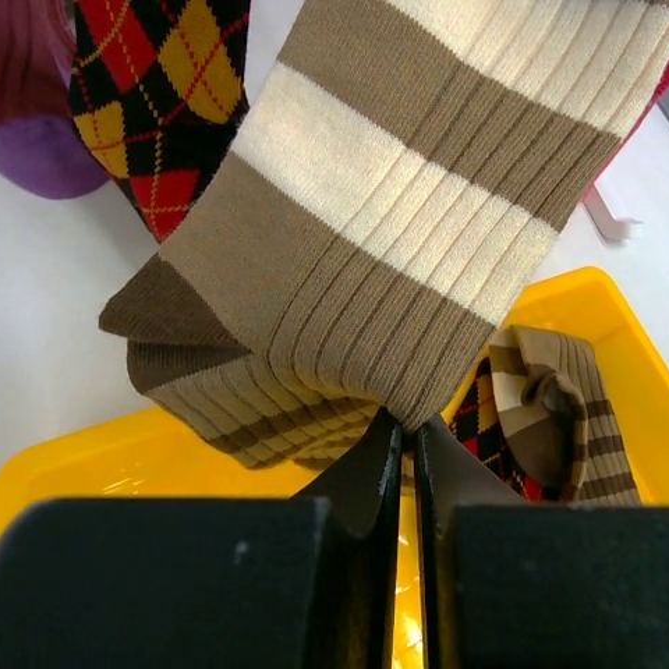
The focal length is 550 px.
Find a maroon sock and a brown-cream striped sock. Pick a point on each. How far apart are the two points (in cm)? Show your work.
Maroon sock: pixel (24, 135), depth ≈ 29.3 cm
Brown-cream striped sock: pixel (418, 149), depth ≈ 10.7 cm
Difference across the image ≈ 22.5 cm
Depth difference = 29.3 − 10.7 = 18.6 cm
Distance = √(difference across the image² + depth difference²) = √(22.5² + 18.6²) = 29.2 cm
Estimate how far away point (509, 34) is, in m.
0.104
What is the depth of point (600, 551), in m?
0.032
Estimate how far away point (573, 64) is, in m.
0.102
